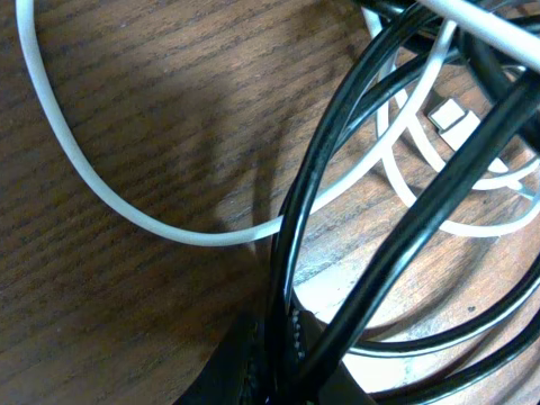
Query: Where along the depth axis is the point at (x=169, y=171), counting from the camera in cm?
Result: 8.9 cm.
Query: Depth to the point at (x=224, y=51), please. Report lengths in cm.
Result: 9.0 cm.
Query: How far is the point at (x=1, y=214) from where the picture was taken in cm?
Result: 8.0 cm.
